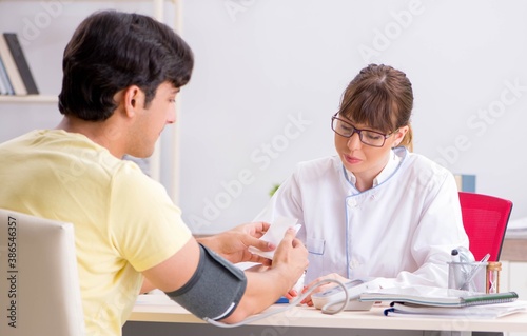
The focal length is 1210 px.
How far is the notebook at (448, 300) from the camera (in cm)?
200.5
